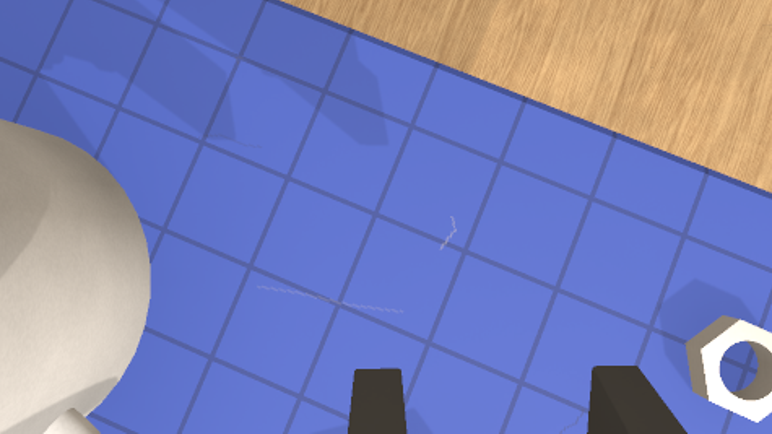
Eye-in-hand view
The vertical component of point x=236, y=60's offset from the gripper axis, in the wrist image, is 3.9cm up.
Looking down the gripper's axis, the fingertips are behind the nut at x=766, y=379 by 5.1cm.
For alignment with the nut at x=766, y=379, the direction of travel is right.
The arm's lateral step to align the jaws with point x=236, y=60 is 5.2cm left.
Along the tool axis, point x=236, y=60 sits beyond the tool tip by 9.2cm.
